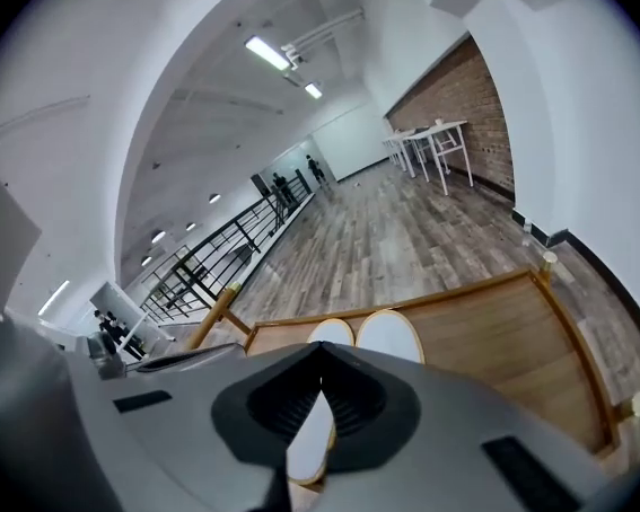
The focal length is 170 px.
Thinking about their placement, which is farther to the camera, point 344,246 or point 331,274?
point 344,246

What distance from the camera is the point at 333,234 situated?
252.4 cm

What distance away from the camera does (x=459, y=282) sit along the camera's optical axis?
88.3 cm

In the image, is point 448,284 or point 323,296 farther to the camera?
point 323,296

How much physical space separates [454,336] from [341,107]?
599.2 cm

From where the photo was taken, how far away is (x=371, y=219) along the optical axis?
2.245m

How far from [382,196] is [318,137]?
139.27 inches

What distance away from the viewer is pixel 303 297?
65.24 inches

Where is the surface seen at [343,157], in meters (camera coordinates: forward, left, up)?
(4.976, -0.742, 3.139)

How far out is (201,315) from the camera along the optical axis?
2.545m

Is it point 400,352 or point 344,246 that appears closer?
point 400,352

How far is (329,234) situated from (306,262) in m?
0.657

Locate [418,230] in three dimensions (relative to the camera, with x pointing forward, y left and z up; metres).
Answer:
(1.515, -0.952, 0.251)

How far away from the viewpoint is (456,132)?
1.454 meters

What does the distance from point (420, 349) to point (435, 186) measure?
257.9cm

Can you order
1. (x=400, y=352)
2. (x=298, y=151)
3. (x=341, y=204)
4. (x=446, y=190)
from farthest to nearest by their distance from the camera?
1. (x=298, y=151)
2. (x=341, y=204)
3. (x=446, y=190)
4. (x=400, y=352)

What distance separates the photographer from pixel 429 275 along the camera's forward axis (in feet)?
3.486

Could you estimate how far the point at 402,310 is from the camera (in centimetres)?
28.0

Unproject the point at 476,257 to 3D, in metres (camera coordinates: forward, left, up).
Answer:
(0.922, -1.073, -0.005)

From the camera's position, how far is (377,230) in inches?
75.98

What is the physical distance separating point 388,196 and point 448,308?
270.3 cm

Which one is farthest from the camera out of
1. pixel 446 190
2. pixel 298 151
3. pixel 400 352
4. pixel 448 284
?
pixel 298 151

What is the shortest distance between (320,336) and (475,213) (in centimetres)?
177.1
